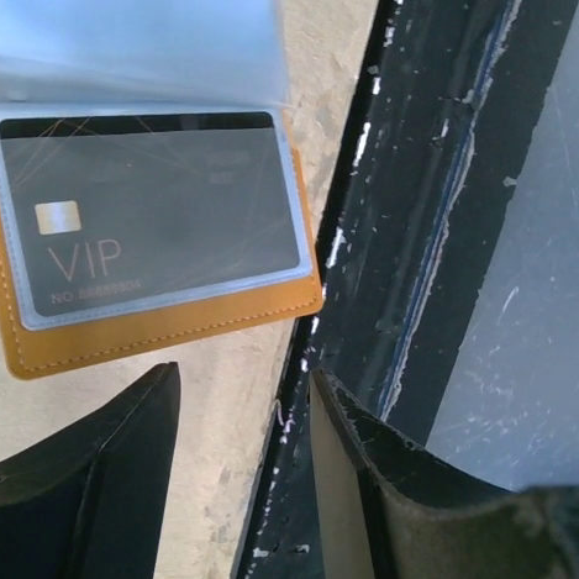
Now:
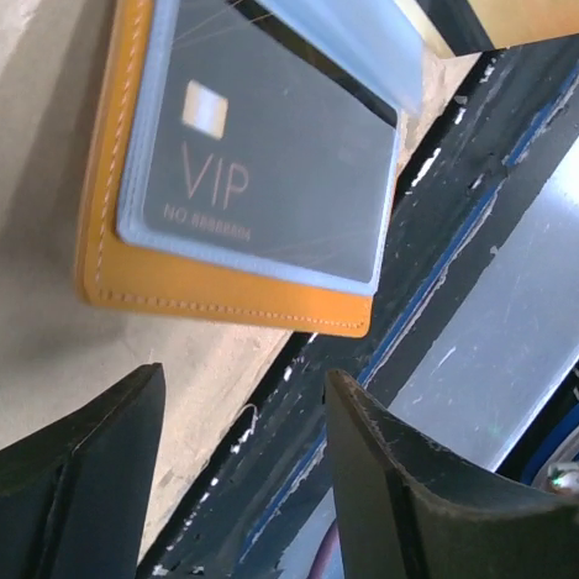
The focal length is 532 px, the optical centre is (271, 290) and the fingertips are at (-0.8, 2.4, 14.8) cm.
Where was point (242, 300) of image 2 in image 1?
[160, 330]
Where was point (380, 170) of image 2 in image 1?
[271, 169]
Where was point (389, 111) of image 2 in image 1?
[257, 117]
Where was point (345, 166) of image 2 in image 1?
[222, 186]
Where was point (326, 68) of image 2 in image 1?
[165, 125]
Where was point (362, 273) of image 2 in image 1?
[287, 261]
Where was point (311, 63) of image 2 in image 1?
[147, 130]
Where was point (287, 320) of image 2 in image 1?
[220, 327]
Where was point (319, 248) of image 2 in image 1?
[221, 262]
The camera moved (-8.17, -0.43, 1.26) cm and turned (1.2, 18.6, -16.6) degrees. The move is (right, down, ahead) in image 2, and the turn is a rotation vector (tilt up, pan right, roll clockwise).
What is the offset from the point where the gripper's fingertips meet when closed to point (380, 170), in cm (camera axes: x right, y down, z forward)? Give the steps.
In image 1: (271, 169)
Lens distortion: small
With the camera's turn undone = (271, 169) rotated by (-1.2, -18.6, 16.6) degrees = (130, 155)
Shift in x = 130 - 380 = -250 px
Pixels from centre = 130 - 271 = -141 px
Depth = (focal length · move right - pixels from centre · move ahead) / shift = (532 · (-8.17) - (-141) · 1.26) / (-250) = (-4346.44 - (-177.66)) / (-250) = -4168.78 / (-250) = 16.7 cm
Right of the camera = (x - centre x) · depth / focal length = (380 - 271) · 16.7 / 532 = 3.4 cm
Down from the camera = (y - centre y) · depth / focal length = (170 - 290) · 16.7 / 532 = -3.8 cm
From the fingertips = (right, down, depth) - fingertips = (3.4, -3.8, 16.7) - (-0.8, 2.4, 14.8) = (4.2, -6.2, 1.9) cm
Between the fingers? no
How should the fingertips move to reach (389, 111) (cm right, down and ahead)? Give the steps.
In image 1: (257, 117)
Lens distortion: small
With the camera's turn undone = (257, 117) rotated by (-1.2, -18.6, 16.6) degrees = (132, 99)
Shift in x = 132 - 389 = -257 px
Pixels from centre = 132 - 271 = -139 px
Depth = (focal length · move right - pixels from centre · move ahead) / shift = (532 · (-8.17) - (-139) · 1.26) / (-257) = (-4346.44 - (-175.14)) / (-257) = -4171.3 / (-257) = 16.2 cm
Right of the camera = (x - centre x) · depth / focal length = (389 - 271) · 16.2 / 532 = 3.6 cm
Down from the camera = (y - centre y) · depth / focal length = (111 - 290) · 16.2 / 532 = -5.5 cm
From the fingertips = (right, down, depth) - fingertips = (3.6, -5.5, 16.2) - (-0.8, 2.4, 14.8) = (4.4, -7.9, 1.4) cm
Between the fingers? no
